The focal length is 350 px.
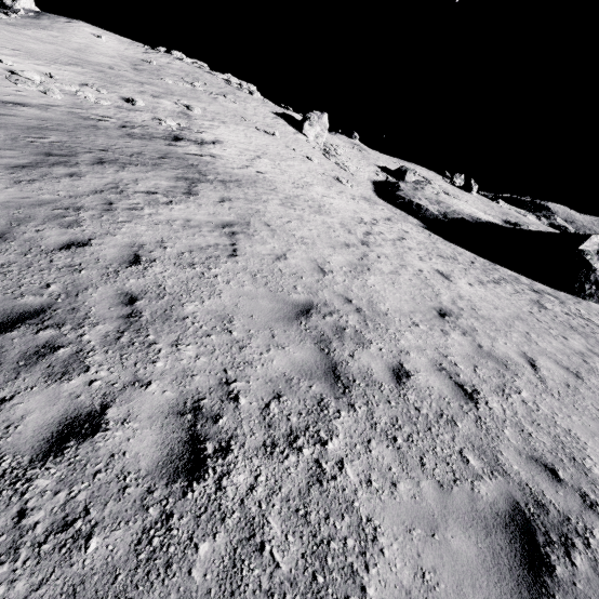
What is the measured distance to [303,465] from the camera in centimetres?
328

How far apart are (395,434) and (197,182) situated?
35.2 feet

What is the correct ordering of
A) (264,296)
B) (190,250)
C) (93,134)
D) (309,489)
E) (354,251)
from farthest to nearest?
(93,134) > (354,251) > (190,250) > (264,296) > (309,489)

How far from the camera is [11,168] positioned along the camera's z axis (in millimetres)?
8151

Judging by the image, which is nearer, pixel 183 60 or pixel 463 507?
pixel 463 507

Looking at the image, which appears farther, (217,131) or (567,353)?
(217,131)

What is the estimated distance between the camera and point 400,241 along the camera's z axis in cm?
1665

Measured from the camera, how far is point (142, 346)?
4.12m

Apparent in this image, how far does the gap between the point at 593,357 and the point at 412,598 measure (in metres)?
9.87

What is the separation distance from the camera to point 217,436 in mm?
3293

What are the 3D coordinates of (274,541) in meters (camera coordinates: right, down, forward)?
(-0.19, 1.82, 2.61)

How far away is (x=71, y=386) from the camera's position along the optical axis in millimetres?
3361

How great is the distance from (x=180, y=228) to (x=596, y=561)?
26.8ft

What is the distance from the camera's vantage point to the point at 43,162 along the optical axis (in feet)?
29.8

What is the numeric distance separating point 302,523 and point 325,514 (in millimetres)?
241

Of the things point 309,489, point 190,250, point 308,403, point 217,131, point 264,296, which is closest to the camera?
point 309,489

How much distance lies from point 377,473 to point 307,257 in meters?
5.99

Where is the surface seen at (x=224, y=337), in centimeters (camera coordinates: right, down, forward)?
(-104, 53, 475)

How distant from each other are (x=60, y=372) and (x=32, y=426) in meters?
0.69

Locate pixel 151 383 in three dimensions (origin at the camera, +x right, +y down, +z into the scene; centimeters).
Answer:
(-158, 89, 365)

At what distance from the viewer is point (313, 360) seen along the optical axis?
488cm

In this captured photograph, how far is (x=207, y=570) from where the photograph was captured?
231cm

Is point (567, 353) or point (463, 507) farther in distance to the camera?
point (567, 353)
